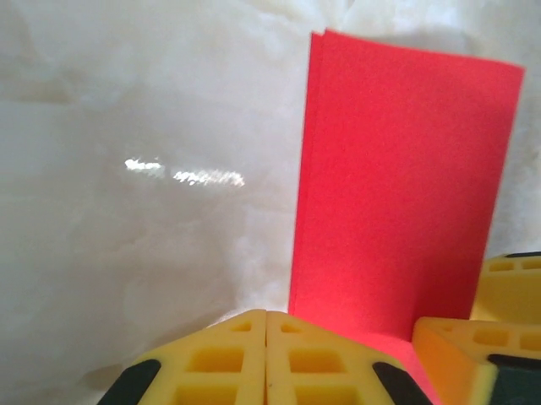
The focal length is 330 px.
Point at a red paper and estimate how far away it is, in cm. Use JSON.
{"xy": [408, 126], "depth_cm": 11.4}
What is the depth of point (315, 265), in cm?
11.3
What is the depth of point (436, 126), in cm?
11.7
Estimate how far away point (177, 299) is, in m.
0.09
